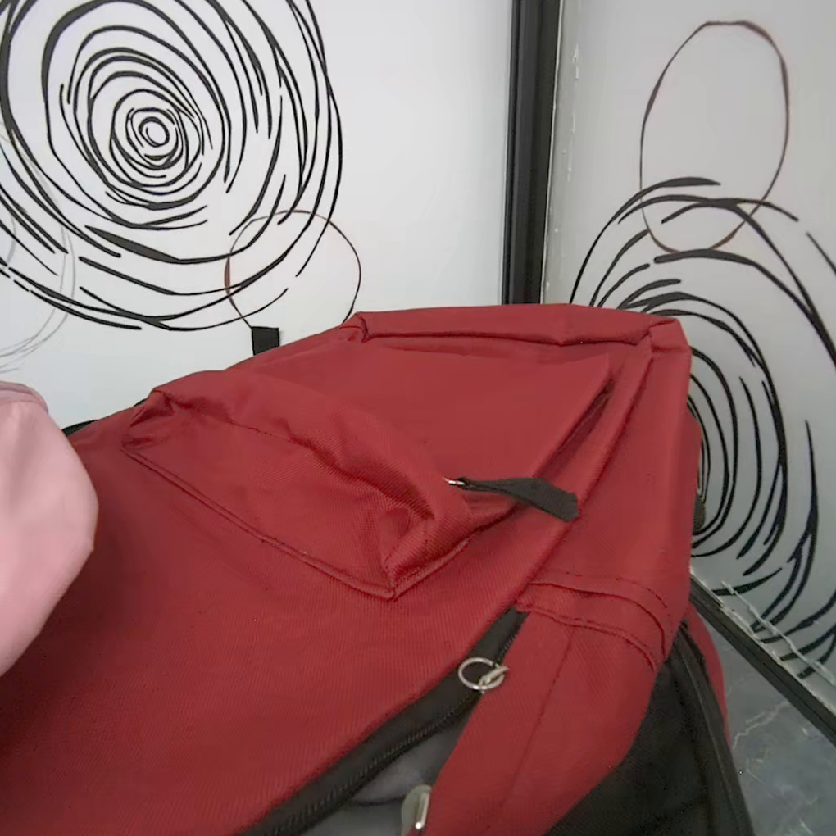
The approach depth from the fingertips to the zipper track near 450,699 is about 6 centimeters.
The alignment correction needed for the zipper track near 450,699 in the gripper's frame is 1 centimeter right and 4 centimeters down.
